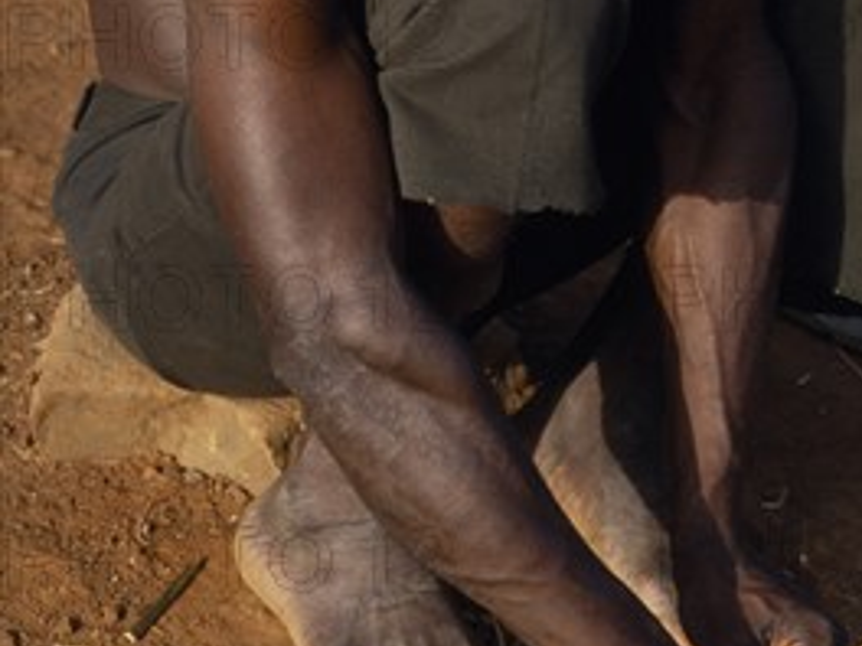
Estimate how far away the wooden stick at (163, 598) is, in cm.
294.7
